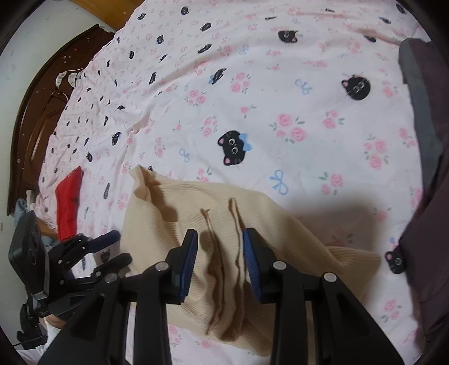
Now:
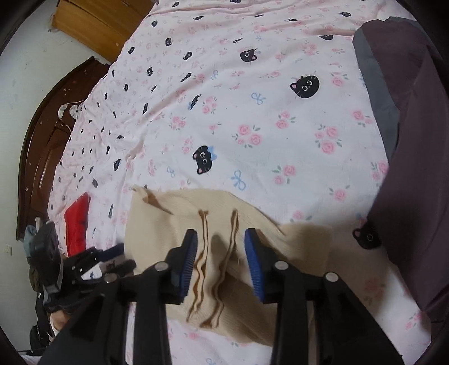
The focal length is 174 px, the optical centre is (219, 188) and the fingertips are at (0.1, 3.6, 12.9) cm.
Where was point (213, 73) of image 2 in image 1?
[243, 48]
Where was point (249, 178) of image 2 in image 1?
[291, 182]
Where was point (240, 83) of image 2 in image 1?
[279, 64]
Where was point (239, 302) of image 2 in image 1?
[261, 314]
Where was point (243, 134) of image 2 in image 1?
[283, 125]
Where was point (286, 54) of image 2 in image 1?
[330, 45]
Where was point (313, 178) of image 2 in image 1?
[360, 193]
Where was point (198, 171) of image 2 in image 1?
[225, 161]
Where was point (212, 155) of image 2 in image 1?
[245, 145]
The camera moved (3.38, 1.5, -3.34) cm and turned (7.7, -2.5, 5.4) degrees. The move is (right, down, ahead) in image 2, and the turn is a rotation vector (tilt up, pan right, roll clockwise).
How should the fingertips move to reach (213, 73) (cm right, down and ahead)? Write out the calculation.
Match in image 1: (243, 48)
Lens distortion: too large to triangulate
Depth by eye ≈ 24.0 cm
Right of the camera ≈ -1.0 cm
Down from the camera ≈ -19.0 cm
Offset = (right, down, depth) - fingertips = (-1.0, -19.0, 24.0) - (0.1, 3.6, 12.9) = (-1.1, -22.6, 11.1) cm
Would closing now pinch that exact spot? no
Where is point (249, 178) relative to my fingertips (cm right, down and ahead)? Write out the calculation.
Match in image 1: (291, 182)
Lens distortion: too large to triangulate
Depth by eye ≈ 15.5 cm
Right of the camera = (x - centre x) × depth / focal length = (249 - 219) × 15.5 / 174 = 2.7 cm
Down from the camera = (y - centre y) × depth / focal length = (178 - 188) × 15.5 / 174 = -0.9 cm
Offset = (right, down, depth) - fingertips = (2.7, -0.9, 15.5) - (0.1, 3.6, 12.9) = (2.6, -4.5, 2.6) cm
Would closing now pinch that exact spot? no
